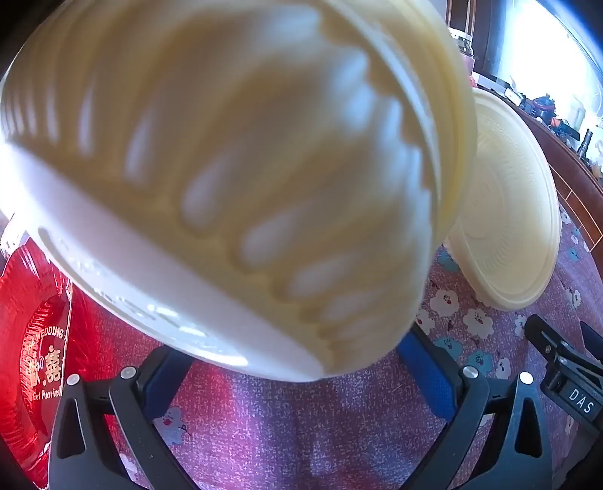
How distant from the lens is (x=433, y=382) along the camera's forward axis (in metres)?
0.071

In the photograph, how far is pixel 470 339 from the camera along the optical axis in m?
0.105

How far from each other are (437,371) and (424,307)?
55 millimetres

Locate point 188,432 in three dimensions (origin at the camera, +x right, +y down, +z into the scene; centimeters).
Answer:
(-5.5, 8.7, 7.9)

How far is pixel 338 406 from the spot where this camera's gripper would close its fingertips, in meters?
0.057

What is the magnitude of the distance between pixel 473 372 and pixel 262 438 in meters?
0.095

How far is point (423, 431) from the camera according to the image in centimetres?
7.9

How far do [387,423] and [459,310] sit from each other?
81 millimetres

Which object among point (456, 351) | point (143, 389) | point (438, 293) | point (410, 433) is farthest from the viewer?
point (438, 293)

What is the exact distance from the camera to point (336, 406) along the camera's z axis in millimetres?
91

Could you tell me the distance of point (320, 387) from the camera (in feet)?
0.318

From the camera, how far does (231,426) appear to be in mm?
84

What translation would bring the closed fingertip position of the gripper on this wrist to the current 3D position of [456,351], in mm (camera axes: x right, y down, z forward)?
(90, 21, -28)

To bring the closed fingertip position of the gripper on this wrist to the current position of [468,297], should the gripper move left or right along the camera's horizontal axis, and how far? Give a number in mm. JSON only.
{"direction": "right", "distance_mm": 112}

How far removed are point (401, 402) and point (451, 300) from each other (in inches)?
2.77

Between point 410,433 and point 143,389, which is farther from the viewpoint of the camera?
point 410,433

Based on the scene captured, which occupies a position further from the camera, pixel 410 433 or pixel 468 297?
pixel 468 297

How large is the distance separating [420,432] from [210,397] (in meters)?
0.107

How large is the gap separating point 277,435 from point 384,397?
54mm

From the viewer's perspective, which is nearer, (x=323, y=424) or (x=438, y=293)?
(x=323, y=424)

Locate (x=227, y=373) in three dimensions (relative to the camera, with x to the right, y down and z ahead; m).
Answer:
(-0.036, 0.058, 0.099)

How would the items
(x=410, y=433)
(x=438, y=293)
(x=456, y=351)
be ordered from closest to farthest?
(x=410, y=433), (x=456, y=351), (x=438, y=293)

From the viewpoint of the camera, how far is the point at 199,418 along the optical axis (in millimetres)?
84

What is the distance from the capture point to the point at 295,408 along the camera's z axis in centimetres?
9.1

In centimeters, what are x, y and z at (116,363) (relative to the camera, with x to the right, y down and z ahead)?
(-10.9, 6.5, 9.4)

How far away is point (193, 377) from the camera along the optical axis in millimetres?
97
